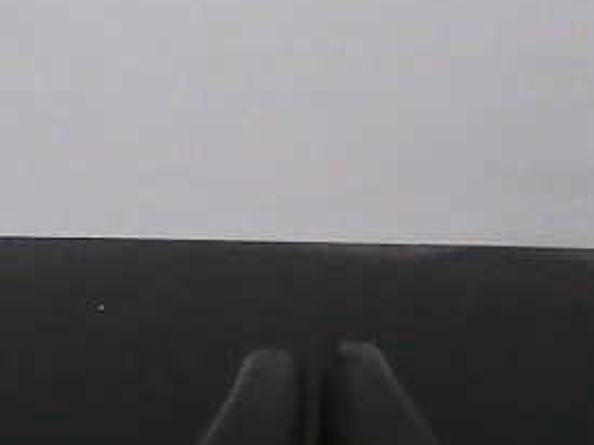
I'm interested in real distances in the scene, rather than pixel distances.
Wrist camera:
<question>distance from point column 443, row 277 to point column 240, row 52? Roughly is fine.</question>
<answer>259 millimetres</answer>
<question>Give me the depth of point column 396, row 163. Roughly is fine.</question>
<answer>963 millimetres</answer>
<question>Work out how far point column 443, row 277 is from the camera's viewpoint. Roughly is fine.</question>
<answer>912 millimetres</answer>
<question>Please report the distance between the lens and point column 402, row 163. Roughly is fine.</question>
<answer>963 millimetres</answer>
